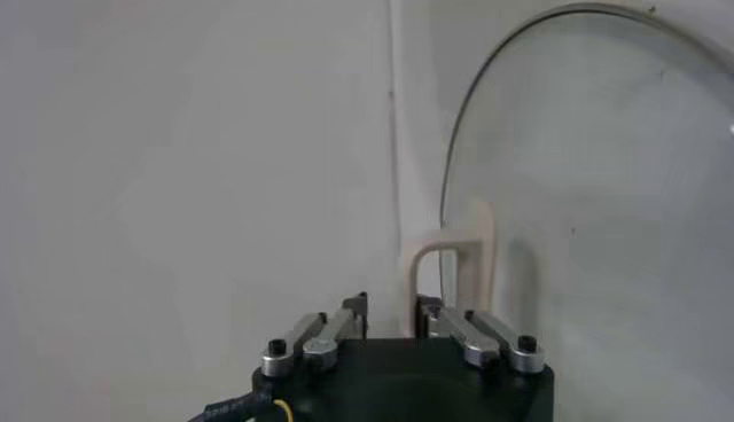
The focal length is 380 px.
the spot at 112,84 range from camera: 461 millimetres
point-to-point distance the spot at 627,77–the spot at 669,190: 44 millimetres
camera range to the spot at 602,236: 156 millimetres
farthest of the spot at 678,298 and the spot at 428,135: The spot at 428,135
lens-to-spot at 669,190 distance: 124 millimetres
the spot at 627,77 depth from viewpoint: 136 millimetres
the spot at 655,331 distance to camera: 135 millimetres
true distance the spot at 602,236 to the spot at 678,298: 37 millimetres
